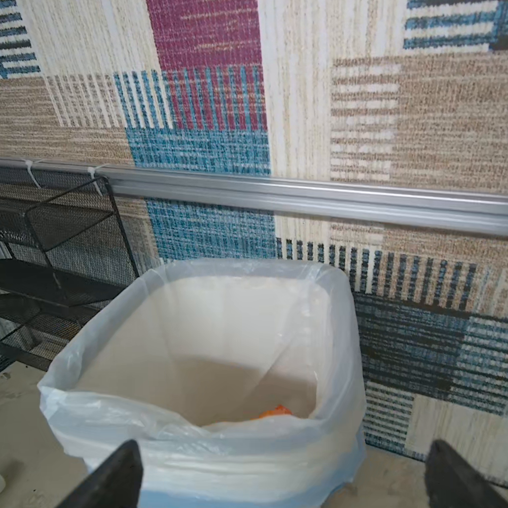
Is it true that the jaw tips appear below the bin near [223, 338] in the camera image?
Yes.
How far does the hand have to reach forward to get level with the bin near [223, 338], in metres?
0.317 metres.
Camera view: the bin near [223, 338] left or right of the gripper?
Left.
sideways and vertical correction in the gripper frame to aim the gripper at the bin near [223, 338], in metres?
0.082 metres to the left, 0.194 metres down.
